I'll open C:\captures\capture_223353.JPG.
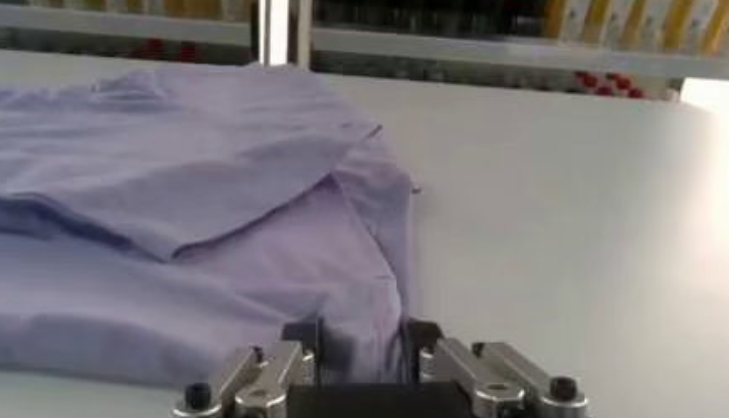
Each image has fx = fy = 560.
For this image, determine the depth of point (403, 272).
About 28.7 centimetres.
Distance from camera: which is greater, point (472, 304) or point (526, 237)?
Point (526, 237).
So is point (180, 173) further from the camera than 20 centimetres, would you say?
Yep.
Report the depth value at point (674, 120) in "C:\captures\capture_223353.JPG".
About 53.2 centimetres.
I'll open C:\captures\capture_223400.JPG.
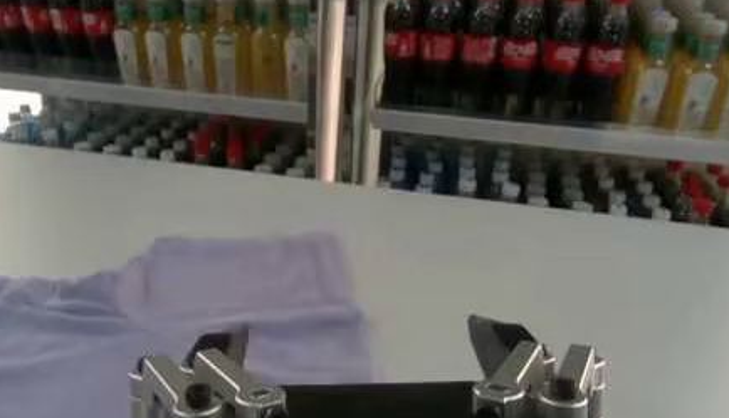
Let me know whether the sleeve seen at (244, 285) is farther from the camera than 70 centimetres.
Nope.
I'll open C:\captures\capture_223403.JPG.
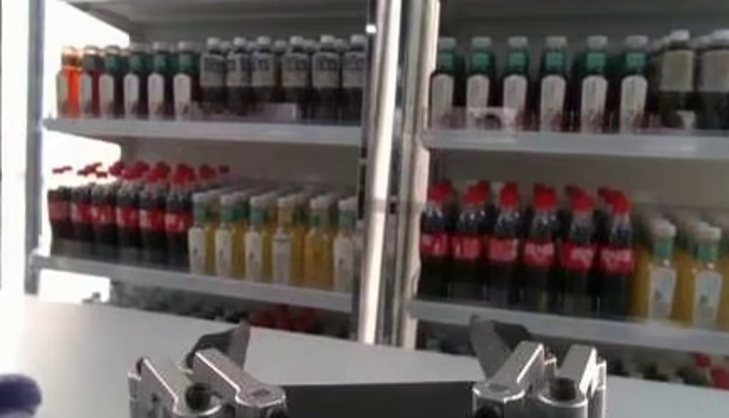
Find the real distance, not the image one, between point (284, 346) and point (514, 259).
About 62.5 centimetres.
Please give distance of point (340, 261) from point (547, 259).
About 42.4 centimetres.
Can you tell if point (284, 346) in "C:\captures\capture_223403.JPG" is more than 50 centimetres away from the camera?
Yep.
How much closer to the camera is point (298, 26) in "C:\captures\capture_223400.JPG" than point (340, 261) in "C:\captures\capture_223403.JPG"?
17.8 centimetres.
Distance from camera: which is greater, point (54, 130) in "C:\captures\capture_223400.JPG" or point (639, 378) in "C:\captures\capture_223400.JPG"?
Point (54, 130) in "C:\captures\capture_223400.JPG".
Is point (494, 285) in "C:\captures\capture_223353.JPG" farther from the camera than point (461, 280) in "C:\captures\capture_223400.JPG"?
Nope.
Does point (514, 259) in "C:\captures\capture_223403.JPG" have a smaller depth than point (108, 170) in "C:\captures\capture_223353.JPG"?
Nope.
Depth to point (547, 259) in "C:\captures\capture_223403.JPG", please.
About 110.4 centimetres.
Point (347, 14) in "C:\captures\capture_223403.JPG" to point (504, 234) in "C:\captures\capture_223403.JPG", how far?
About 70.4 centimetres.
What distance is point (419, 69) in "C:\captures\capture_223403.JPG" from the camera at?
About 116.0 centimetres.
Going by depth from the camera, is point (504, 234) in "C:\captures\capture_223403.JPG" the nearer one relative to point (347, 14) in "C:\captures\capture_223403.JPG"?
Yep.
